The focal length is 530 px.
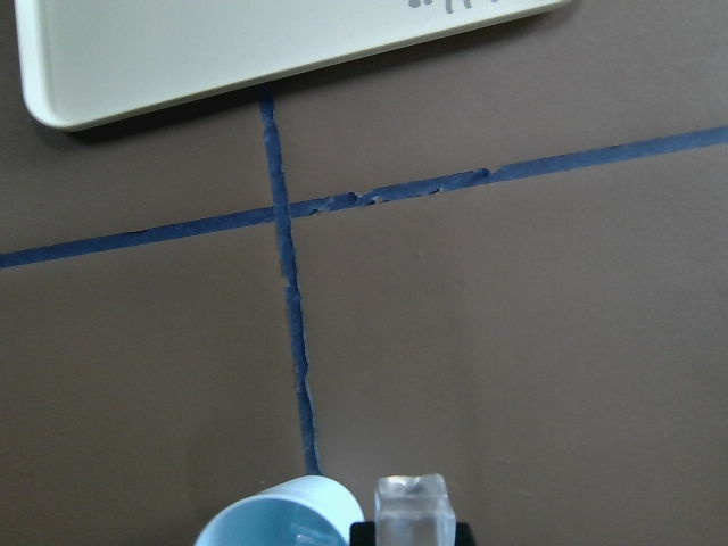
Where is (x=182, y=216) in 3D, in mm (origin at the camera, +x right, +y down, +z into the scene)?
(-119, -35, 341)

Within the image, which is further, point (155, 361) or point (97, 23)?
point (97, 23)

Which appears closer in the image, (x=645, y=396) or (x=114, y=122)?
(x=645, y=396)

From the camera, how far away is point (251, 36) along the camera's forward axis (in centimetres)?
35.0

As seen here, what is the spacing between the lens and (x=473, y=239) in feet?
1.03

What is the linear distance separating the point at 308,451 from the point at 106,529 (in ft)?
0.44

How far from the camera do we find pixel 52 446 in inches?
12.98

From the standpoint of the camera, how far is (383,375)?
1.016ft

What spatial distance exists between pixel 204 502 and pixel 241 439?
0.04 meters

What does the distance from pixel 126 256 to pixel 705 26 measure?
1.271 feet

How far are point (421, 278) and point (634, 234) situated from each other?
0.409 ft

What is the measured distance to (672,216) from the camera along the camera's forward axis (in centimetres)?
30.2

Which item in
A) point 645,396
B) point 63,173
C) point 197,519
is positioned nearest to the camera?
point 645,396

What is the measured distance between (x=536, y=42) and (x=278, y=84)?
0.545 feet

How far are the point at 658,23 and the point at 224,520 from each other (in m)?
0.37

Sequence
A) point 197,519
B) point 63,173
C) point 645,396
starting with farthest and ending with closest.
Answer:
point 63,173
point 197,519
point 645,396

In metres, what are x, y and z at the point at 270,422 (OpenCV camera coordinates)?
(-0.057, 0.090, 0.314)

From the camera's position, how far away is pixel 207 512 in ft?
1.02

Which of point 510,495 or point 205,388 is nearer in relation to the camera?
point 510,495

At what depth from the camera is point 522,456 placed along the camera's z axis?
294mm

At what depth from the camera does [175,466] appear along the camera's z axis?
1.043 feet

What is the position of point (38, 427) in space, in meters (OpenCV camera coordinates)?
(-0.208, 0.099, 0.333)

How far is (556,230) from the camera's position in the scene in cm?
30.9
